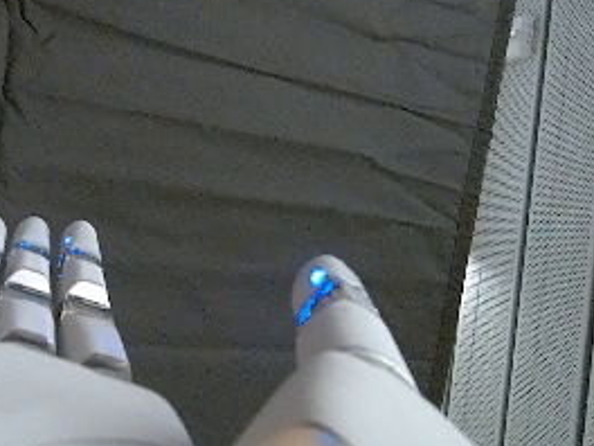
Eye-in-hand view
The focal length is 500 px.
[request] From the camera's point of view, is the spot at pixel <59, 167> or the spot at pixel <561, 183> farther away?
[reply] the spot at pixel <561, 183>
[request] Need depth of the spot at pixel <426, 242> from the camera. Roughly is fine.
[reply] 36 inches
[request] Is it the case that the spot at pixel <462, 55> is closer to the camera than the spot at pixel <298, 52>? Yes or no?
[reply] no
